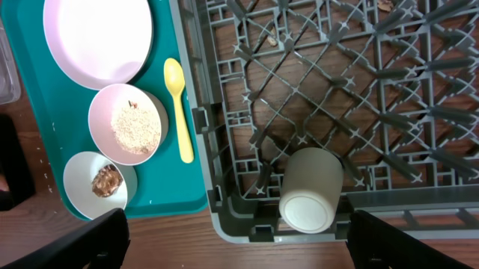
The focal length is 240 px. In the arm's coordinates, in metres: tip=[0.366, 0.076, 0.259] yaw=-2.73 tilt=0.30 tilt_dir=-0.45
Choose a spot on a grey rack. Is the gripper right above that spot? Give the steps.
Grey rack: pixel (378, 105)
Going straight down, the gripper lands at: (274, 121)
Gap right in the image ≈ 0.130 m
Gap up in the image ≈ 0.026 m
Image right, in the arm's axes = (cos(yaw), sin(yaw)) = (cos(-2.73), sin(-2.73)) = (-0.916, -0.400)
Image up, in the arm's axes = (-sin(yaw), cos(yaw)) = (0.400, -0.916)
Move = gap right · image right + gap up · image up = 0.130 · (-0.916, -0.400) + 0.026 · (0.400, -0.916) = (-0.109, -0.076) m
New position = tip + move = (0.366, 0.076) + (-0.109, -0.076) = (0.257, 0.000) m
Distance to move = √((-0.109)² + (-0.076)²) = 0.133 m
Lined up (within 0.02 m)? 0.133 ≥ 0.02, so no
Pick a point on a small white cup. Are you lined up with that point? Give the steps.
Small white cup: pixel (85, 164)
Going straight down, the gripper lands at: (274, 121)
Gap right in the image ≈ -0.309 m
Gap up in the image ≈ -0.080 m
Image right, in the arm's axes = (cos(yaw), sin(yaw)) = (cos(-2.73), sin(-2.73)) = (-0.916, -0.400)
Image up, in the arm's axes = (-sin(yaw), cos(yaw)) = (0.400, -0.916)
Move = gap right · image right + gap up · image up = -0.309 · (-0.916, -0.400) + (-0.080) · (0.400, -0.916) = (0.251, 0.197) m
New position = tip + move = (0.366, 0.076) + (0.251, 0.197) = (0.617, 0.273) m
Distance to move = √(0.251² + 0.197²) = 0.319 m
Lined up (within 0.02 m)? 0.319 ≥ 0.02, so no
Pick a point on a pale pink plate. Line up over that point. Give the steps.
Pale pink plate: pixel (99, 30)
Going straight down, the gripper lands at: (274, 121)
Gap right in the image ≈ -0.275 m
Gap up in the image ≈ 0.134 m
Image right, in the arm's axes = (cos(yaw), sin(yaw)) = (cos(-2.73), sin(-2.73)) = (-0.916, -0.400)
Image up, in the arm's axes = (-sin(yaw), cos(yaw)) = (0.400, -0.916)
Move = gap right · image right + gap up · image up = -0.275 · (-0.916, -0.400) + 0.134 · (0.400, -0.916) = (0.305, -0.013) m
New position = tip + move = (0.366, 0.076) + (0.305, -0.013) = (0.671, 0.063) m
Distance to move = √(0.305² + (-0.013)²) = 0.305 m
Lined up to begin with (within 0.02 m)? 0.305 ≥ 0.02, so no
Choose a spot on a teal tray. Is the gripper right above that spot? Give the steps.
Teal tray: pixel (170, 195)
Going straight down, the gripper lands at: (274, 121)
Gap right in the image ≈ -0.171 m
Gap up in the image ≈ -0.134 m
Image right, in the arm's axes = (cos(yaw), sin(yaw)) = (cos(-2.73), sin(-2.73)) = (-0.916, -0.400)
Image up, in the arm's axes = (-sin(yaw), cos(yaw)) = (0.400, -0.916)
Move = gap right · image right + gap up · image up = -0.171 · (-0.916, -0.400) + (-0.134) · (0.400, -0.916) = (0.103, 0.191) m
New position = tip + move = (0.366, 0.076) + (0.103, 0.191) = (0.469, 0.267) m
Distance to move = √(0.103² + 0.191²) = 0.217 m
Lined up (within 0.02 m)? 0.217 ≥ 0.02, so no
